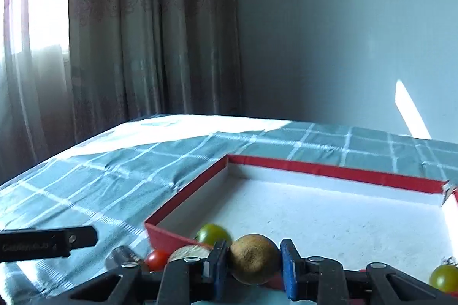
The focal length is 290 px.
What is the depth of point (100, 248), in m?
0.27
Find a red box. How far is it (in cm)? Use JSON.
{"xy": [332, 168], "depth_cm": 35.7}
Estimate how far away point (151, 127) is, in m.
0.65
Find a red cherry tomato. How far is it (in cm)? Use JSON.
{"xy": [157, 259], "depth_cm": 22.9}
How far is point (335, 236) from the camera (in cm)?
28.0
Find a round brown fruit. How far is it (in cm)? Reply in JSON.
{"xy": [254, 258], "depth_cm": 12.0}
